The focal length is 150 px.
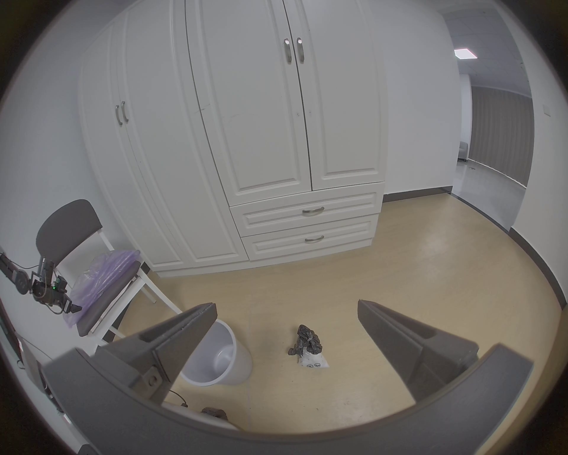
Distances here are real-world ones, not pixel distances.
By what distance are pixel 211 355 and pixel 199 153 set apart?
0.859m

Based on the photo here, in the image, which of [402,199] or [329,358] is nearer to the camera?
[329,358]

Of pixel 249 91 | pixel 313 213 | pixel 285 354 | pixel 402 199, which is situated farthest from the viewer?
pixel 402 199

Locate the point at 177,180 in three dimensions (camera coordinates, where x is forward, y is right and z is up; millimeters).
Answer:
(608, -493, 221)

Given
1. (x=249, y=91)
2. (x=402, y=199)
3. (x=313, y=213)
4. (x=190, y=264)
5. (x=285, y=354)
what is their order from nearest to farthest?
(x=249, y=91) < (x=285, y=354) < (x=313, y=213) < (x=190, y=264) < (x=402, y=199)

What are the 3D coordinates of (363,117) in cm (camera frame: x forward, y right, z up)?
(52.6, 34.1, 47.1)

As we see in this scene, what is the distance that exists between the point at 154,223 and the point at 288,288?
2.763 ft

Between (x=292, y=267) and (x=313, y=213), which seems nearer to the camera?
(x=313, y=213)

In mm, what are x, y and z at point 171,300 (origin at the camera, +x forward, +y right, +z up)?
(805, -731, -468)

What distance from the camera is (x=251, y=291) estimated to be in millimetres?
820

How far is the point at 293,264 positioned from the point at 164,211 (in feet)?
2.616

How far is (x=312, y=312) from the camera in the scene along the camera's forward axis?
0.663 meters

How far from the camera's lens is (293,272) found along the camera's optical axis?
2.913 feet

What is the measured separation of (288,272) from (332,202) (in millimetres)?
472

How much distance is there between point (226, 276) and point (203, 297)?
196 mm

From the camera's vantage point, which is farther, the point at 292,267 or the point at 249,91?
the point at 292,267

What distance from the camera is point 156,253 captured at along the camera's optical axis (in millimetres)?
832

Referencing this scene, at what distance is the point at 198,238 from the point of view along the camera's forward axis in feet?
2.606

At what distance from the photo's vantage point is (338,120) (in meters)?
0.536

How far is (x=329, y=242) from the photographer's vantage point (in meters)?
0.886

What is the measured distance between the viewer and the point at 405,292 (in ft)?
2.056

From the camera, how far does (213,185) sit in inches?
25.43

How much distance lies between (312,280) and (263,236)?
1.187ft
